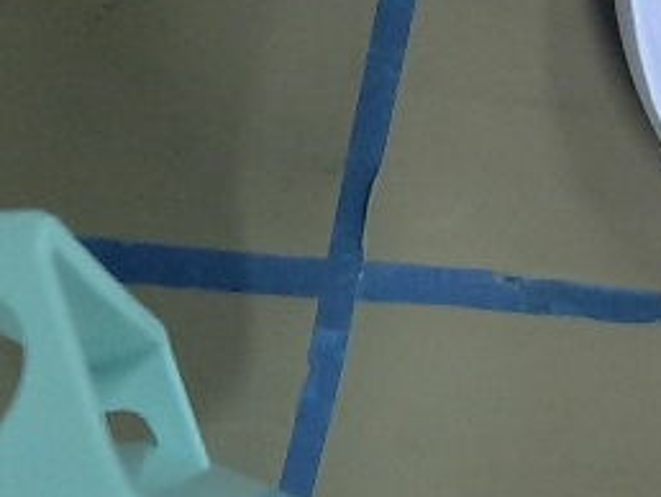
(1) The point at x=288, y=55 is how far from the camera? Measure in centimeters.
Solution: Roughly 28.1 centimeters.
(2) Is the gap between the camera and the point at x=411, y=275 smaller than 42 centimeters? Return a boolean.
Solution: True
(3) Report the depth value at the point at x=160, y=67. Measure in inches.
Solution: About 10.6 inches from the camera.
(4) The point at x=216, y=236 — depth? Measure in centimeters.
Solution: About 28.6 centimeters.
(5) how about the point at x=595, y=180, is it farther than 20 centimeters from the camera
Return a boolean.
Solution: True
